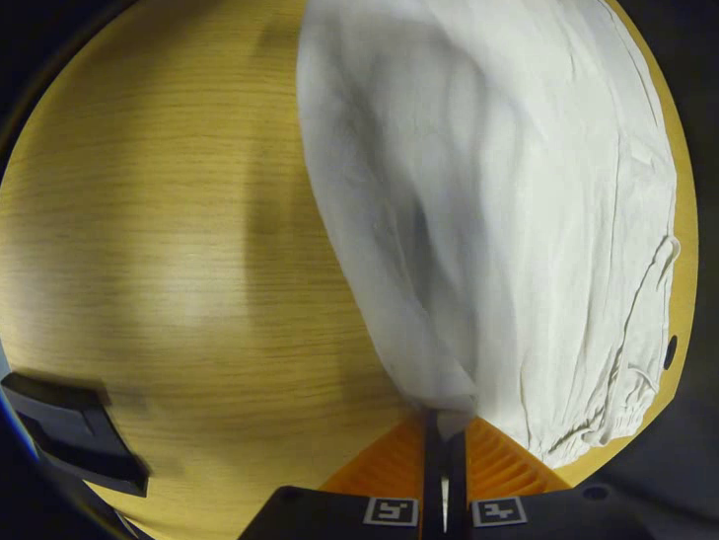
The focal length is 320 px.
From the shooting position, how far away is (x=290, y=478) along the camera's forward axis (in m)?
0.11

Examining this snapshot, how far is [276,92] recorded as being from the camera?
0.11 meters

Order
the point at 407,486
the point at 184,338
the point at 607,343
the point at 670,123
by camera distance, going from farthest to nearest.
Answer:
1. the point at 670,123
2. the point at 607,343
3. the point at 184,338
4. the point at 407,486

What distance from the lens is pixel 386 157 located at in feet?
0.42

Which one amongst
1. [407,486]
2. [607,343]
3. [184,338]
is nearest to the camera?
[407,486]

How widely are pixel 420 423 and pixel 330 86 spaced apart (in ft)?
0.55

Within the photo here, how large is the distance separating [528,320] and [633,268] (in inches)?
6.05

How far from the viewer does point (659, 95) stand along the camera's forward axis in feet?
0.85

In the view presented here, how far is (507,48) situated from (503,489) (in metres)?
0.26

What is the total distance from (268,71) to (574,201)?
0.624ft

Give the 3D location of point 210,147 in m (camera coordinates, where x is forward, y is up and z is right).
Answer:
(0.100, 0.050, -0.059)

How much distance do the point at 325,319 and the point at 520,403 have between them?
124 millimetres

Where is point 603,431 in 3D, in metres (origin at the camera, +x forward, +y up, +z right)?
(0.171, -0.158, 0.192)

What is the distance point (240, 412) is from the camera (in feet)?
0.35

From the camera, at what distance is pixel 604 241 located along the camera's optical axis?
16.9 cm

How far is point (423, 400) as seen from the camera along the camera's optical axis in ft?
0.42

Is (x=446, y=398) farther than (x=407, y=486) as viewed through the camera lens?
Yes

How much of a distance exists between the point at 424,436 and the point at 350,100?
15.9 centimetres

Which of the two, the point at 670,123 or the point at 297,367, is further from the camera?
the point at 670,123

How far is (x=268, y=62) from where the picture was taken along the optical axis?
10.3 cm

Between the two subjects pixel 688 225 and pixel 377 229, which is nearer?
pixel 377 229

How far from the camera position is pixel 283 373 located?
113mm

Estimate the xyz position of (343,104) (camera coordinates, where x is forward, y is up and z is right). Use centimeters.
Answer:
(11.8, 7.9, -1.1)
